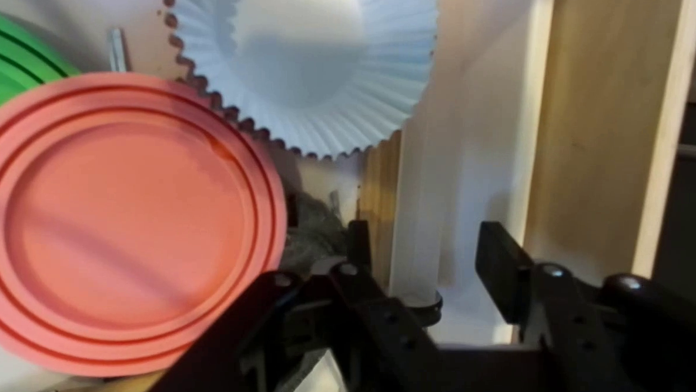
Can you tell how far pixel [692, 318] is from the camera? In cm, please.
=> 10.3 centimeters
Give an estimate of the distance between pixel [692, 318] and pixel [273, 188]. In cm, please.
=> 12.4 centimeters
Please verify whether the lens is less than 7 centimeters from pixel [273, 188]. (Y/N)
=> N
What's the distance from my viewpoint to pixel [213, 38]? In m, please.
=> 0.124 meters
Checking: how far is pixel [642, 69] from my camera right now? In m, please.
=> 0.130 meters
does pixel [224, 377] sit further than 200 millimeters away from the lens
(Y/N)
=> N
